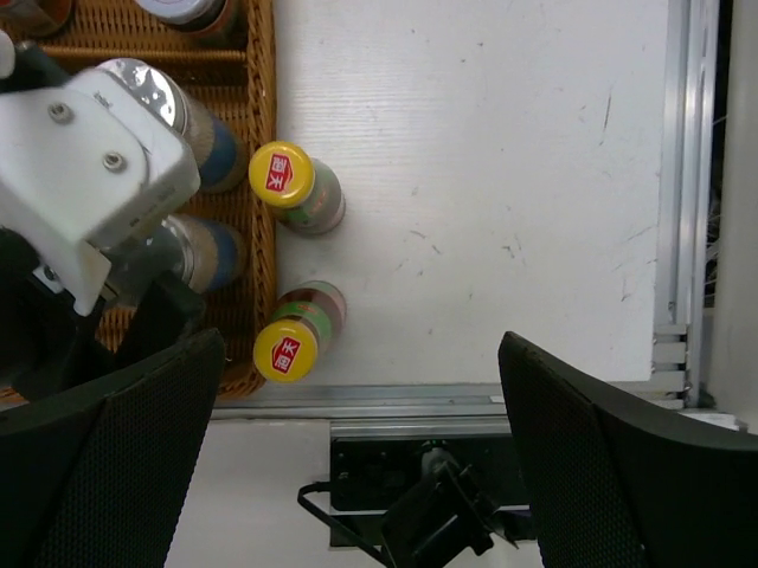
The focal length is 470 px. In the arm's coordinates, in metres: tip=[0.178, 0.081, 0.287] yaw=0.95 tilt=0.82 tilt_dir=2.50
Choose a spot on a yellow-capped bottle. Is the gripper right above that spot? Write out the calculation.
Yellow-capped bottle: pixel (299, 186)
Spot straight below the gripper: (368, 289)
Error right in the image ≈ -0.034 m
Error up in the image ≈ 0.063 m
Image right, in the arm's axes = (cos(yaw), sin(yaw)) = (cos(0.95), sin(0.95)) = (0.582, 0.813)
Image up, in the arm's axes = (-sin(yaw), cos(yaw)) = (-0.813, 0.582)
Move = error right × image right + error up × image up = -0.034 × (0.582, 0.813) + 0.063 × (-0.813, 0.582) = (-0.071, 0.009) m
Target = tip + move = (0.178, 0.081) + (-0.071, 0.009) = (0.107, 0.090) m
Length of the move = √((-0.071)² + 0.009²) = 0.072 m
Lined up (within 0.02 m)? 0.072 ≥ 0.02, so no
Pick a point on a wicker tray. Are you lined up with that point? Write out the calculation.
Wicker tray: pixel (235, 82)
Spot straight below the gripper: (368, 289)
Error right in the image ≈ -0.116 m
Error up in the image ≈ 0.179 m
Image right, in the arm's axes = (cos(yaw), sin(yaw)) = (cos(0.95), sin(0.95)) = (0.582, 0.813)
Image up, in the arm's axes = (-sin(yaw), cos(yaw)) = (-0.813, 0.582)
Move = error right × image right + error up × image up = -0.116 × (0.582, 0.813) + 0.179 × (-0.813, 0.582) = (-0.213, 0.010) m
Target = tip + move = (0.178, 0.081) + (-0.213, 0.010) = (-0.035, 0.091) m
Length of the move = √((-0.213)² + 0.010²) = 0.213 m
Lined up (within 0.02 m)? 0.213 ≥ 0.02, so no
